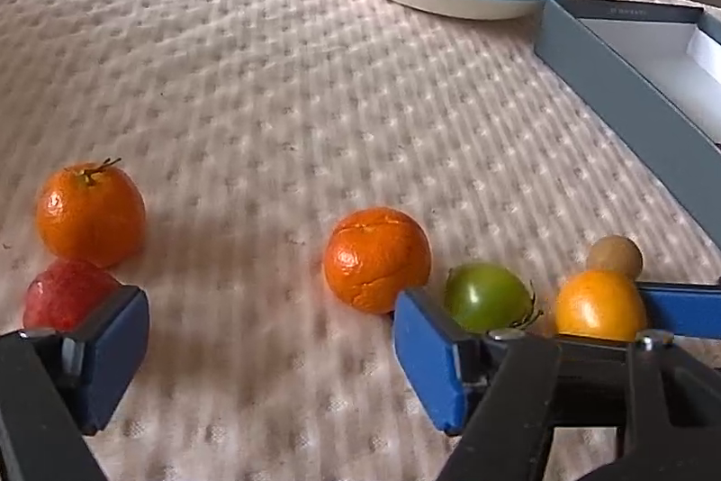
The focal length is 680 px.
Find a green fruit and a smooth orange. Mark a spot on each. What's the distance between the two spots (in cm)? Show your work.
Green fruit: pixel (487, 296), depth ≈ 22.4 cm
Smooth orange: pixel (376, 252), depth ≈ 22.7 cm
Gap across the image ≈ 4.3 cm
Depth gap = 22.7 - 22.4 = 0.3 cm
Total distance = √(gap across the image² + depth gap²) = √(4.3² + 0.3²) = 4.3 cm
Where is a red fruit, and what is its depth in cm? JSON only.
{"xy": [67, 288], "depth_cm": 19.4}
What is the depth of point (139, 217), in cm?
24.2
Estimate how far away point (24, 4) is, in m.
0.401
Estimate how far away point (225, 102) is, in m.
0.340
